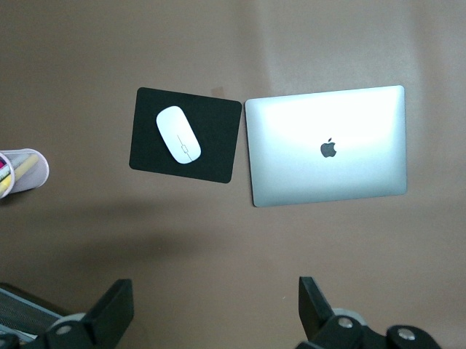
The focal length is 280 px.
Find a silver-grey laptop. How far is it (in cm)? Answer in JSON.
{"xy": [325, 145], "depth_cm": 54.5}
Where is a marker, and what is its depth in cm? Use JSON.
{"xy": [33, 159], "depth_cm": 53.4}
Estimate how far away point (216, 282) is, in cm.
58.7
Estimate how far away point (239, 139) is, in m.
0.552
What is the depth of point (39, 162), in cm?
54.7
